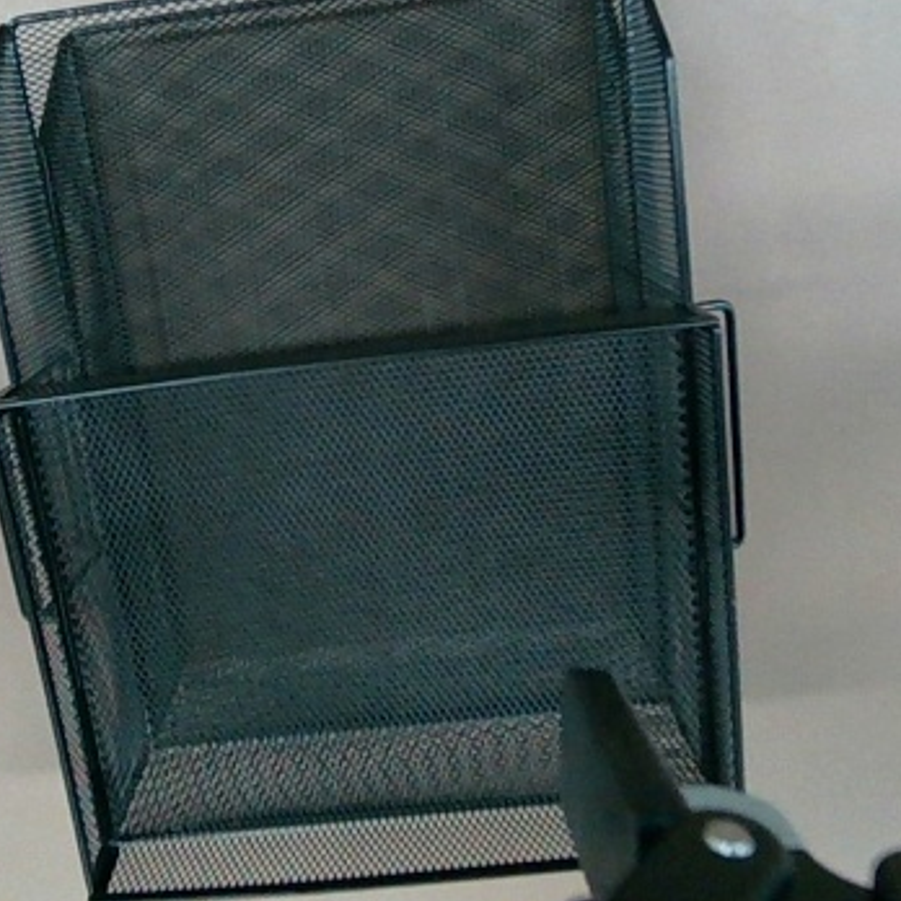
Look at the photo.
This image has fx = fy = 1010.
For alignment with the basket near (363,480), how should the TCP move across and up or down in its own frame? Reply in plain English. The gripper should go 2.4cm right and 5.0cm down.
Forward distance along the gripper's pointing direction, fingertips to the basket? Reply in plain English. The basket is 31.4cm ahead.
